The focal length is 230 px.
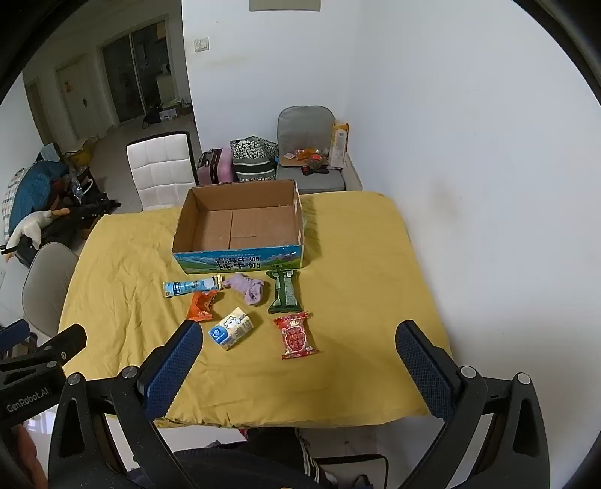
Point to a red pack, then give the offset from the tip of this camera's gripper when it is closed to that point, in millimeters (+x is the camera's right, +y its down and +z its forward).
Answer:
(296,336), offset (-3, 145, 362)

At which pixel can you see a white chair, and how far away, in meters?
[162, 169], 1.002 meters

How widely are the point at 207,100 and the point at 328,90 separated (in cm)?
74.8

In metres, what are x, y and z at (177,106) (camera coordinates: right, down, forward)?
(-2.011, -2.478, 2.948)

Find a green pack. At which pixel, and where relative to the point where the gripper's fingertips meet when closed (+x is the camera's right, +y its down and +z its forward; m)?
[285, 296], offset (-0.030, 0.063, 0.408)

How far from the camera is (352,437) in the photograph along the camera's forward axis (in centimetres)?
87.6

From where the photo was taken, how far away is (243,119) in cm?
129.1

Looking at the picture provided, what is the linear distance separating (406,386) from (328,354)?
206mm

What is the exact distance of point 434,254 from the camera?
54.8 centimetres

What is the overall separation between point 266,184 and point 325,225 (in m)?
0.214

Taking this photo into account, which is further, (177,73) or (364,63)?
(177,73)

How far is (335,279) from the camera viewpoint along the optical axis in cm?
59.1

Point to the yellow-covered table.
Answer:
[357,282]

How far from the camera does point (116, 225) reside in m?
0.675

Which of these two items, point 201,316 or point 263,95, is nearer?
point 201,316

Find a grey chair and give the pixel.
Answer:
(45,285)

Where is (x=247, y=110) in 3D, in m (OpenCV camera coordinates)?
(-0.315, -0.899, 1.239)

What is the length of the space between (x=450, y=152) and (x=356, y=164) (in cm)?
76.7

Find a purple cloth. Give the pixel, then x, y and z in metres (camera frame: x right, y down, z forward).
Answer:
[247,287], at (-0.118, 0.080, 0.542)

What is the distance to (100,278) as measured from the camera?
54.6 centimetres

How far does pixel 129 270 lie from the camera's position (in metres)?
0.577

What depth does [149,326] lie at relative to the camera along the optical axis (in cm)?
49.0

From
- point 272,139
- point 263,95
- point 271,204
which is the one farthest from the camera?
point 272,139
